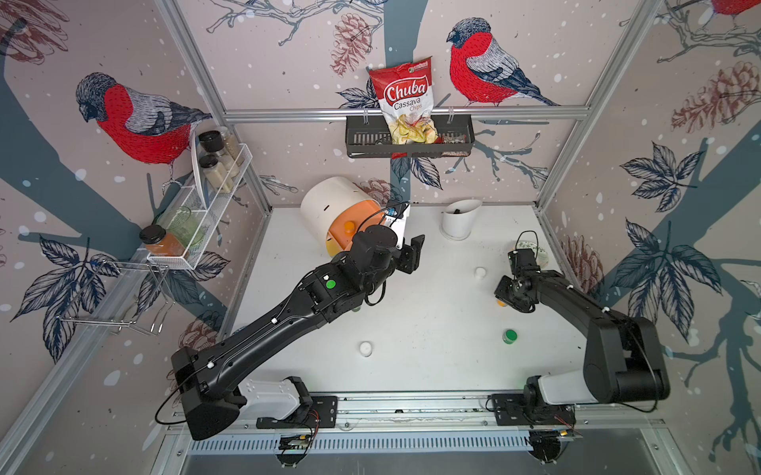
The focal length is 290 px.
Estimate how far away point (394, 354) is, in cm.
83.8
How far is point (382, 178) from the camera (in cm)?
118.7
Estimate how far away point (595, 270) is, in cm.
95.9
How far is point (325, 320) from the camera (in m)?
0.45
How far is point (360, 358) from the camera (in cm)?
83.1
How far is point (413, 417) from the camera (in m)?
0.74
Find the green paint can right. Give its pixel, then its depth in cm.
(510, 336), 84.2 cm
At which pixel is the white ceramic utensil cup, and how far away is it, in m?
(457, 217), 1.054 m
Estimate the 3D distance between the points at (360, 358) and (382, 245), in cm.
51.8
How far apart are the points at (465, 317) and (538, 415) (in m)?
0.30
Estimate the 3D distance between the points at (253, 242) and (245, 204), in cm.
15.8
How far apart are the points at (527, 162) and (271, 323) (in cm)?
110.2
